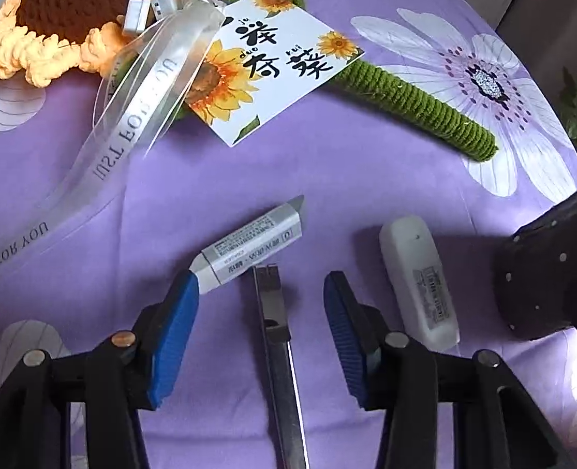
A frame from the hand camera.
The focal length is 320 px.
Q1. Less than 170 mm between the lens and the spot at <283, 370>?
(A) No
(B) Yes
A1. B

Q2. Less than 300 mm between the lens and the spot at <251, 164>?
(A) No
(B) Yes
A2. B

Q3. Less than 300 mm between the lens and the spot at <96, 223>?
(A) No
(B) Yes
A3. B

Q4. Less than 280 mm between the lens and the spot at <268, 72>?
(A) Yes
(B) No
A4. A

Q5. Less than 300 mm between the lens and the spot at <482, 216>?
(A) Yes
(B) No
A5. A

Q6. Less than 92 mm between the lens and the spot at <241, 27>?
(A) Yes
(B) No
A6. B

